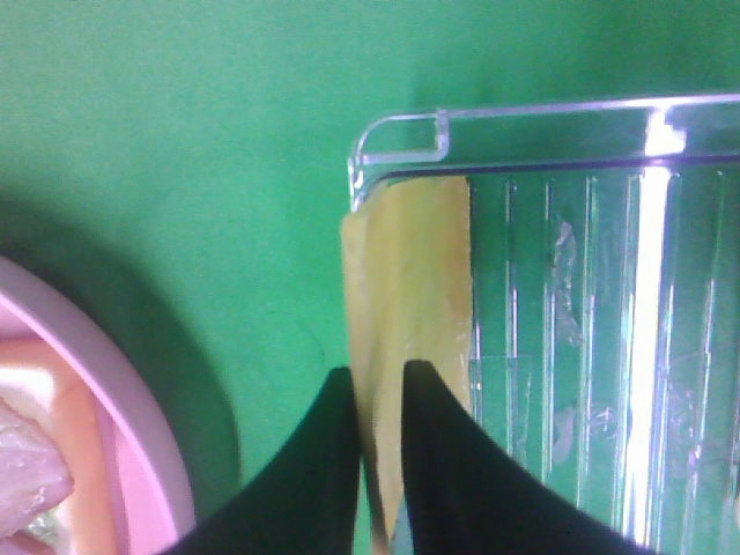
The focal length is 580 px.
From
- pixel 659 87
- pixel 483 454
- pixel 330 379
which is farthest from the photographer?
pixel 659 87

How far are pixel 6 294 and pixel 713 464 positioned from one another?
0.720 feet

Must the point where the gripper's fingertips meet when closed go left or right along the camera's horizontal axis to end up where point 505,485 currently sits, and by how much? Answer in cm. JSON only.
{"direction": "right", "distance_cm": 1.7}

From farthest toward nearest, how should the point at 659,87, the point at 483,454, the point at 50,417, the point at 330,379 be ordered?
1. the point at 50,417
2. the point at 659,87
3. the point at 330,379
4. the point at 483,454

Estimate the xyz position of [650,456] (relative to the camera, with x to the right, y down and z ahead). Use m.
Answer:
(0.090, 0.064, 0.187)

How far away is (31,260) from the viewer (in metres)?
0.199

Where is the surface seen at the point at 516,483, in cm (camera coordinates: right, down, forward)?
(1.9, 2.9, 7.5)

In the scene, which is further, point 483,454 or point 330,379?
point 330,379

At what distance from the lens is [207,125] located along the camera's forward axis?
0.181m

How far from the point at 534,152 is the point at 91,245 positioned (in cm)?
14.6

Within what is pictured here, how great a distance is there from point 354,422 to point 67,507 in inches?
5.71

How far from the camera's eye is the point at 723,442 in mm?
183

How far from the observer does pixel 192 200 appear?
0.187 m

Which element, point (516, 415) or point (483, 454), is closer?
point (483, 454)

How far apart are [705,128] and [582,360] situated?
0.076 m

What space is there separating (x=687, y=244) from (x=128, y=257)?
175 millimetres

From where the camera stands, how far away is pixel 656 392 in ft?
0.598

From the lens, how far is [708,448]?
7.27 inches

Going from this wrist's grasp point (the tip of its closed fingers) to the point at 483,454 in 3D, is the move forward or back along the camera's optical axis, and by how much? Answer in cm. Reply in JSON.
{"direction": "back", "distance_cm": 3.8}

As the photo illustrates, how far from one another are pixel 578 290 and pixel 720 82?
69mm

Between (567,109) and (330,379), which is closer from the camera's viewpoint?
(330,379)

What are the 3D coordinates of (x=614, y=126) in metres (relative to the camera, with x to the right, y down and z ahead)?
(0.070, -0.037, 0.167)

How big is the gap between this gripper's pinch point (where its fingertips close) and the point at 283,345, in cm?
8.0

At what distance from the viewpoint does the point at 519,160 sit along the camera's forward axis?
0.561ft

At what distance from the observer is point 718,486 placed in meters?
0.187

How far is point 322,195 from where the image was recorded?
181 mm

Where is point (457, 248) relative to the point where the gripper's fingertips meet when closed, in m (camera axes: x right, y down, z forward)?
(0.026, -0.034, 0.052)
